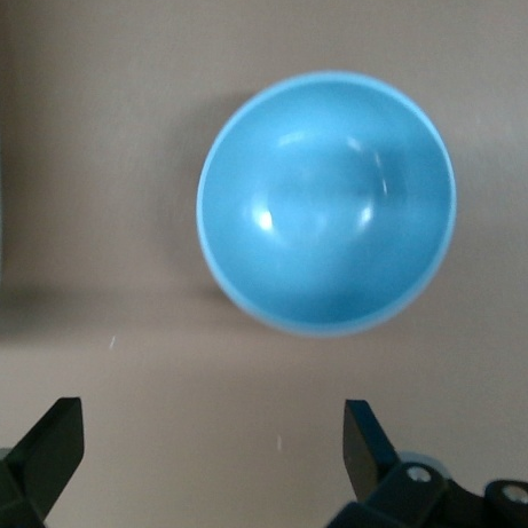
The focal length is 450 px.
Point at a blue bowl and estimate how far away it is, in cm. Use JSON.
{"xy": [326, 195], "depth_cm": 26.1}
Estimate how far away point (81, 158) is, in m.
0.264
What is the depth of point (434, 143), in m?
0.231
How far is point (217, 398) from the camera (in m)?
0.299
